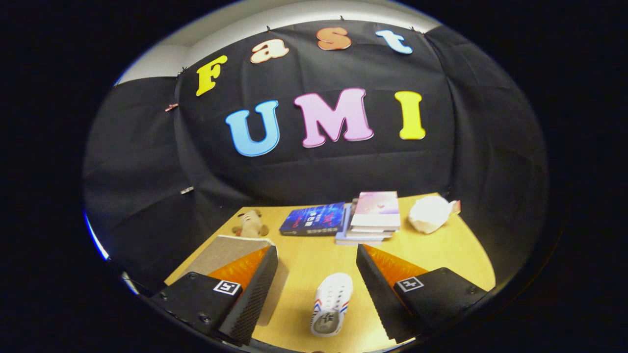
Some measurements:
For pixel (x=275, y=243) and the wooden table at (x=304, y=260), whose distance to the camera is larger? pixel (x=275, y=243)
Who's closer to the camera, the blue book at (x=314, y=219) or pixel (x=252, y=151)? the blue book at (x=314, y=219)
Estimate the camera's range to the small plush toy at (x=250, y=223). 647mm
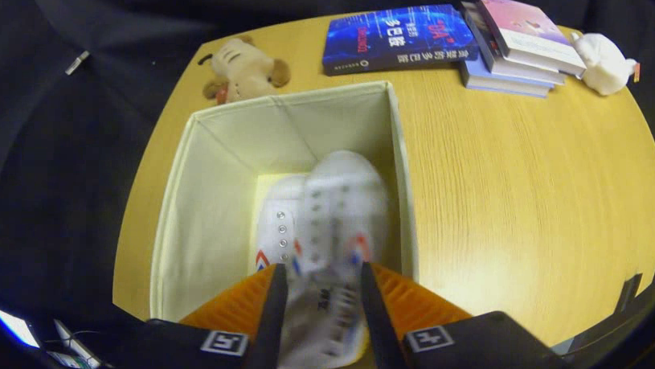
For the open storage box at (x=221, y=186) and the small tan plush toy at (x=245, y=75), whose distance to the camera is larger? the small tan plush toy
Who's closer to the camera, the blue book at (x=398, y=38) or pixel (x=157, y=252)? pixel (x=157, y=252)
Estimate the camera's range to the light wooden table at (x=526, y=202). 278mm
